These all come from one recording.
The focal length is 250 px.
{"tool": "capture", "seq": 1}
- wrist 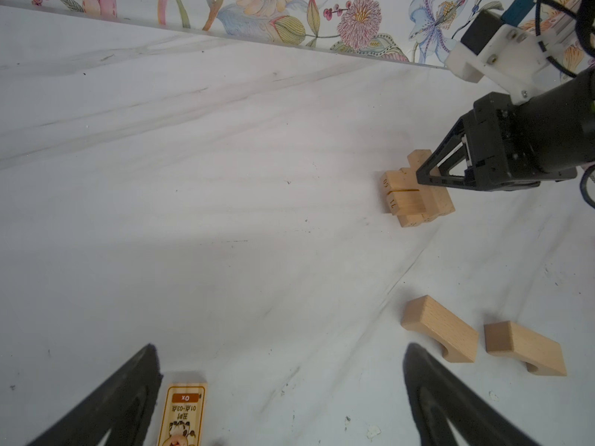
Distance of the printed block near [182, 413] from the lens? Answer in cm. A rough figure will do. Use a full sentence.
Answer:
From where the picture was taken, the printed block near [182, 413] is about 18 centimeters away.
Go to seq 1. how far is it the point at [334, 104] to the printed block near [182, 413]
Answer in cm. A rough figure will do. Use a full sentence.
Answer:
A string stretched from the point at [334, 104] to the printed block near [182, 413] would measure 41 centimeters.
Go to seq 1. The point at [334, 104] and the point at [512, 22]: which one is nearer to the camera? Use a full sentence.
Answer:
Of the point at [334, 104] and the point at [512, 22], the lower depth value goes to the point at [512, 22].
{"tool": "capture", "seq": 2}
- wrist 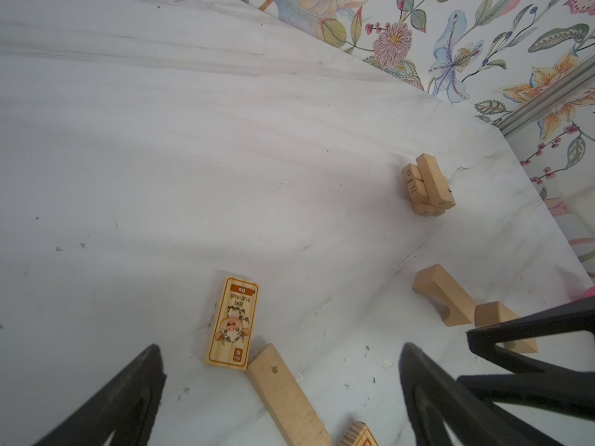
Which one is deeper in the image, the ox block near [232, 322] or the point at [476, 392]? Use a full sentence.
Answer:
Comparing how far the point at [476, 392] and the ox block near [232, 322] are from the camera, the farther is the ox block near [232, 322].
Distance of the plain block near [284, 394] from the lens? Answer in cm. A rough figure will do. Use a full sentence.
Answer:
The range from the camera to the plain block near [284, 394] is 18 centimeters.
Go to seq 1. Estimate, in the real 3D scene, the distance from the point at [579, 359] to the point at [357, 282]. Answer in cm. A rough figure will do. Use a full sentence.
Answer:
The point at [579, 359] and the point at [357, 282] sit about 28 centimeters from each other.
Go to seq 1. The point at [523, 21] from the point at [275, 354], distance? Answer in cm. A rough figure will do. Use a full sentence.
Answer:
The straight-line distance between the point at [523, 21] and the point at [275, 354] is 35 centimeters.
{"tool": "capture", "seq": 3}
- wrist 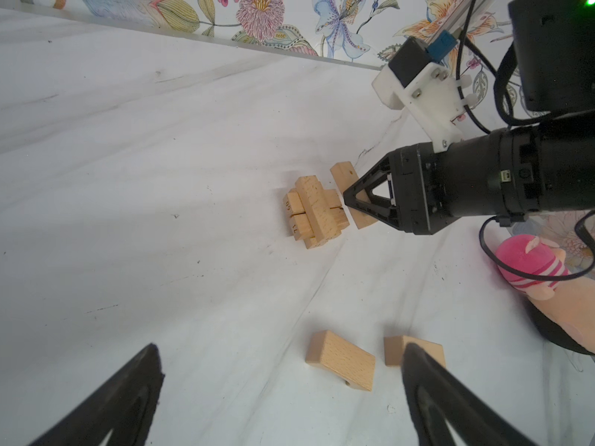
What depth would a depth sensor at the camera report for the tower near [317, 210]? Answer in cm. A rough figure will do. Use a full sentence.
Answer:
The tower near [317, 210] lies at roughly 29 centimeters from the camera.
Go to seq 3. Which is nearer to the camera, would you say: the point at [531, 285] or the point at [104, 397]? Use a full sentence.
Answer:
From the camera's viewpoint, the closer of the point at [531, 285] and the point at [104, 397] is the point at [104, 397].
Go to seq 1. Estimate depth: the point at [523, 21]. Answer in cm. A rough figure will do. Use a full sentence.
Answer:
The distance from the camera to the point at [523, 21] is 22 centimeters.
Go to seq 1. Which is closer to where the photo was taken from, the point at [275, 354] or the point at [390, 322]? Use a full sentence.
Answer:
Measured from the camera, the closer of the point at [275, 354] and the point at [390, 322] is the point at [275, 354].
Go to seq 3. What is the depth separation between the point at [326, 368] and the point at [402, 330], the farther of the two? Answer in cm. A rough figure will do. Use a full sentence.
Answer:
The point at [402, 330] is farther from the camera than the point at [326, 368] by 9 centimeters.
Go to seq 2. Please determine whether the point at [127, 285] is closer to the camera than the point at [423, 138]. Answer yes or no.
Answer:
Yes.
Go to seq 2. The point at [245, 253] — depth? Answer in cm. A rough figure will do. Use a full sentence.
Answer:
Seen from the camera, the point at [245, 253] lies at a depth of 23 centimeters.
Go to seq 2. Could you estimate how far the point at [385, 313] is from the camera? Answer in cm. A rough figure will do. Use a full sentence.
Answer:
The estimated depth of the point at [385, 313] from the camera is 28 centimeters.
